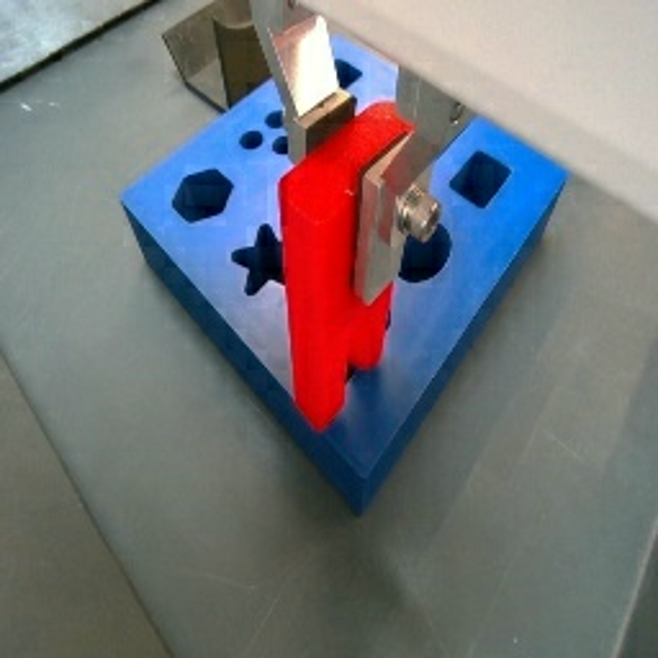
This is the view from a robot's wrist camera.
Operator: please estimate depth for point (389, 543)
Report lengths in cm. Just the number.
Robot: 22.9
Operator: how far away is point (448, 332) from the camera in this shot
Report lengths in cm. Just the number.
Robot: 23.0
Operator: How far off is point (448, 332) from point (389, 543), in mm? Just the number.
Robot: 96
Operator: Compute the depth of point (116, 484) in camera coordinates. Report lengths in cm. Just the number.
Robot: 24.7
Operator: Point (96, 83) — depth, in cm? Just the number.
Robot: 44.5
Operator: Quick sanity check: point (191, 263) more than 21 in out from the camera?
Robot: no
